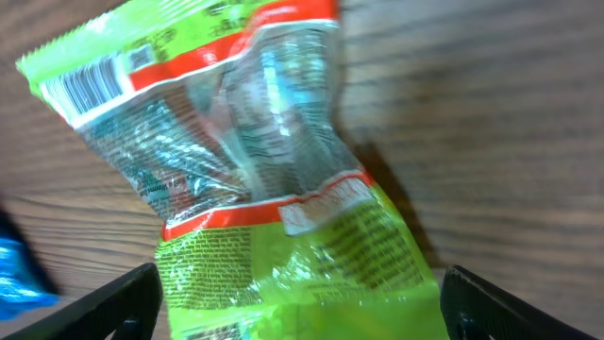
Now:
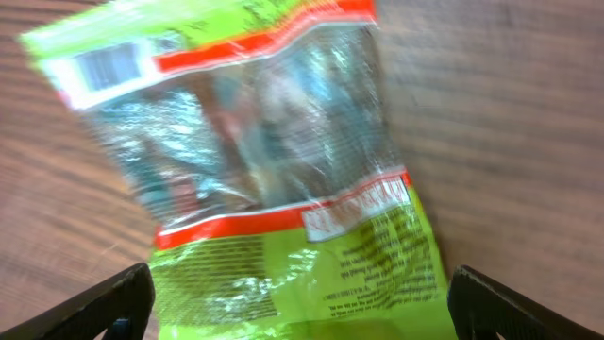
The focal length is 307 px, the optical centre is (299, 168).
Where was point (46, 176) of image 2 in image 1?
[77, 214]
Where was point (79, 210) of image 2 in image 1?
[110, 235]
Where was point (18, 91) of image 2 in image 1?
[32, 153]
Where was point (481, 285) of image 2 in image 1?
on the gripper
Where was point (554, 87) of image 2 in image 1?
out of view
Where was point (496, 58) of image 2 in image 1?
out of view
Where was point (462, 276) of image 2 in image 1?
on the gripper
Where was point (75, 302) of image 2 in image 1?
on the gripper
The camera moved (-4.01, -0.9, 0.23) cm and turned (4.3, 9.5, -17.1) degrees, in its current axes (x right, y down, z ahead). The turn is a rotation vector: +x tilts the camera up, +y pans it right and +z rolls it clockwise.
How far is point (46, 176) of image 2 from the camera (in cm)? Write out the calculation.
In image 1: (77, 214)
Lens distortion: small
With the camera's turn undone = (77, 214) rotated by (-4.3, -9.5, 17.1) degrees = (-22, 159)
Parallax in x = -22 - 46 = -68 px
Pixels from centre = -22 - 299 = -321 px
Depth = (focal length × move right - pixels from centre × move ahead) / parallax = (307 × (-4.01) - (-321) × 0.23) / (-68) = (-1231.07 - (-73.83)) / (-68) = -1157.24 / (-68) = 17.0 cm
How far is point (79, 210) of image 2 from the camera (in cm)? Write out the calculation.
In image 1: (110, 235)
Lens distortion: small
With the camera's turn undone = (110, 235) rotated by (-4.3, -9.5, 17.1) degrees = (11, 194)
Parallax in x = 11 - 79 = -68 px
Pixels from centre = 11 - 299 = -288 px
Depth = (focal length × move right - pixels from centre × move ahead) / parallax = (307 × (-4.01) - (-288) × 0.23) / (-68) = (-1231.07 - (-66.24)) / (-68) = -1164.83 / (-68) = 17.1 cm
